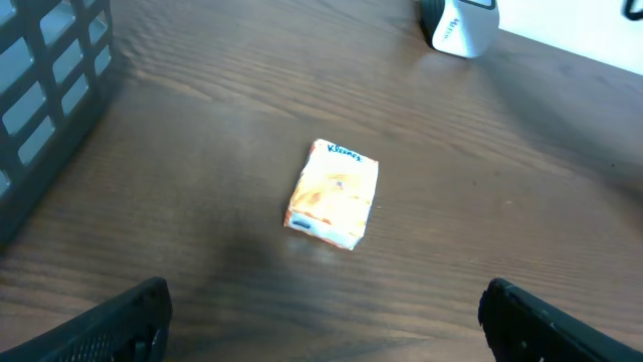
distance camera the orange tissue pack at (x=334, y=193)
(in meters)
0.219 m
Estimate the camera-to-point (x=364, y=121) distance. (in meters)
0.316 m
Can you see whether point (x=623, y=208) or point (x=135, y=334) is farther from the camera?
point (x=623, y=208)
